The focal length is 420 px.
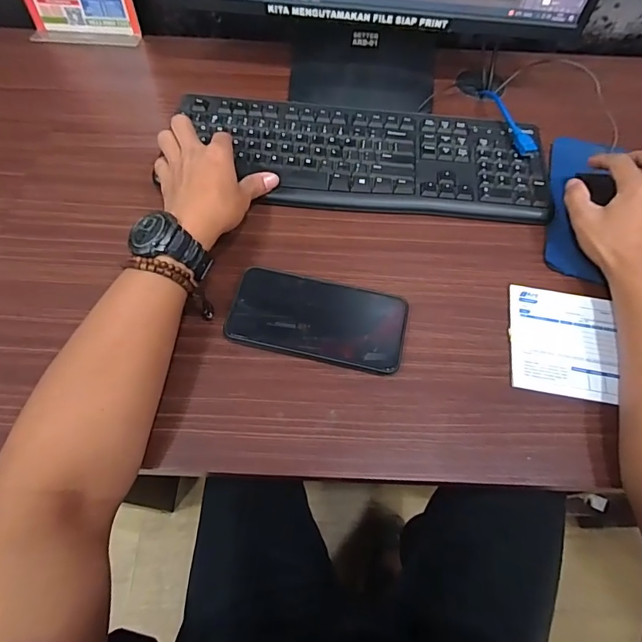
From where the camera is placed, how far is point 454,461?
0.340 metres

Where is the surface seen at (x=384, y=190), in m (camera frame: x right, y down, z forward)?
(0.069, -0.143, 0.456)

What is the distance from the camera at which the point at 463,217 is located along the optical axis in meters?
0.452

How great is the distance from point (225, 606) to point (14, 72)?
744mm

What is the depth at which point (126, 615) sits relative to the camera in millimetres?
907

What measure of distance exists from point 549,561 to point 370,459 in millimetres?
349

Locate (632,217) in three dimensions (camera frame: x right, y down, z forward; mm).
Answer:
(291, -97, 389)

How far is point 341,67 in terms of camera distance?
572 mm

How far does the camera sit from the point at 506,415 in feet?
1.182

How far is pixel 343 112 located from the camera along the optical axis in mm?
507

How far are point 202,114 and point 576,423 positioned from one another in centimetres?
51.5

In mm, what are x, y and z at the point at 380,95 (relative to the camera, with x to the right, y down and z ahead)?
(77, -293, 541)

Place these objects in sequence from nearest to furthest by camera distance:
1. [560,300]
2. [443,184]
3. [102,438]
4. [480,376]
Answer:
[102,438] < [480,376] < [560,300] < [443,184]

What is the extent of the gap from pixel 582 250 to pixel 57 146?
59.1 cm

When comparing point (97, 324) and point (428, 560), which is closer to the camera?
point (97, 324)

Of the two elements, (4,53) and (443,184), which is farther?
(4,53)

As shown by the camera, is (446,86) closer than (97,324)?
No

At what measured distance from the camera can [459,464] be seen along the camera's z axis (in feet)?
1.114

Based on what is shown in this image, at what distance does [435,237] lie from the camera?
1.457ft

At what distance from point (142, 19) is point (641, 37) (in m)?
0.734

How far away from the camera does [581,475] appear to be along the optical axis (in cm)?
34.5

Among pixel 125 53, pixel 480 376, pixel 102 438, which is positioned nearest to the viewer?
pixel 102 438

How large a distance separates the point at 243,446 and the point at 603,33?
2.501ft
